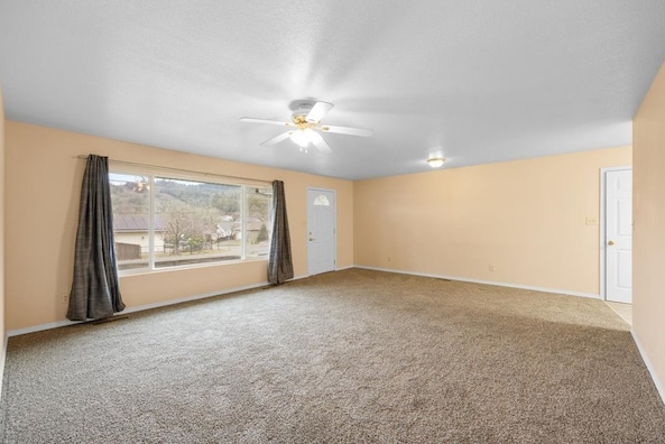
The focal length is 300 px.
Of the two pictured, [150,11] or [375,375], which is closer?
[150,11]

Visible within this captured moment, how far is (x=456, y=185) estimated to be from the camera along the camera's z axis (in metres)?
6.15

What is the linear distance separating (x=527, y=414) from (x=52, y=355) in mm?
3943

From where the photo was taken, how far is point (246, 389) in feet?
7.39

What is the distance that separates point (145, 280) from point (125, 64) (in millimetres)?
3169

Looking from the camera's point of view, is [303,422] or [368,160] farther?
[368,160]

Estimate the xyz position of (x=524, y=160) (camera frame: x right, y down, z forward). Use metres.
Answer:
(3.41, -1.09, 5.32)

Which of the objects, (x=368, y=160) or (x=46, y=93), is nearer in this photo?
(x=46, y=93)

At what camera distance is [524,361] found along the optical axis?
2650 mm

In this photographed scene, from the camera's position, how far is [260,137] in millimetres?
3843

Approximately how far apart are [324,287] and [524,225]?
376cm

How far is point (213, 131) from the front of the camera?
3.60 metres

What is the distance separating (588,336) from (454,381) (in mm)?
1946

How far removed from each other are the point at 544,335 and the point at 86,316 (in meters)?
5.26

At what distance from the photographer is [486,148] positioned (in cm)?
452

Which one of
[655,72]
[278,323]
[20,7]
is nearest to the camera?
[20,7]

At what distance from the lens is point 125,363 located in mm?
2652

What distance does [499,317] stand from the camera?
150 inches

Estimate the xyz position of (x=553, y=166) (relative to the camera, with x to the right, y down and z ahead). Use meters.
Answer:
(3.69, -0.93, 5.01)

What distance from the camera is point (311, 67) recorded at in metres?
2.08

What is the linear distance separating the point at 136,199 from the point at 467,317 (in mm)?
4794

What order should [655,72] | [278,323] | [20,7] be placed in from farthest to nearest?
[278,323] → [655,72] → [20,7]

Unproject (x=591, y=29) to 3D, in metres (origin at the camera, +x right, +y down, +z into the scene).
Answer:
(1.49, -1.11, 1.71)
